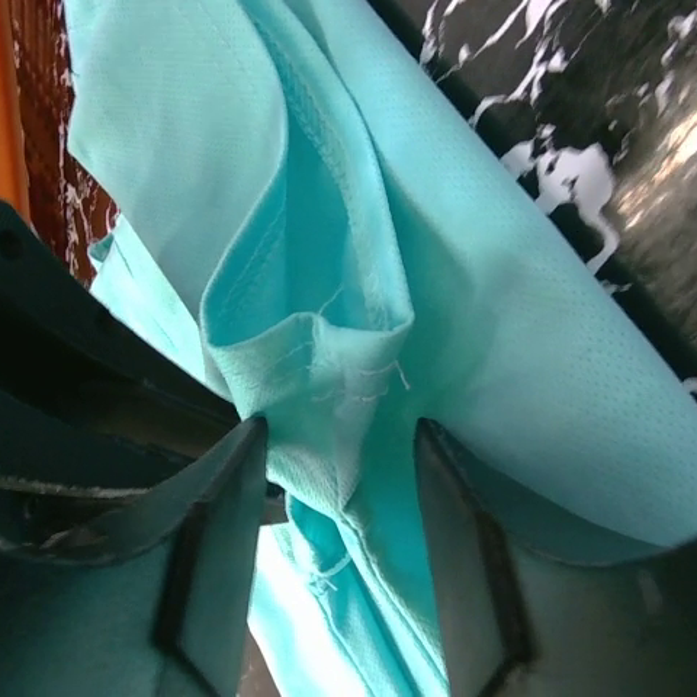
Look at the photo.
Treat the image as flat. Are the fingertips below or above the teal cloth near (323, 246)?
Below.
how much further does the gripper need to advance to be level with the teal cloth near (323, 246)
Approximately 2.9 centimetres.
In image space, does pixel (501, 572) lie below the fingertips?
Yes.
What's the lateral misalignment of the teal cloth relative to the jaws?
Left: 0.4 centimetres.
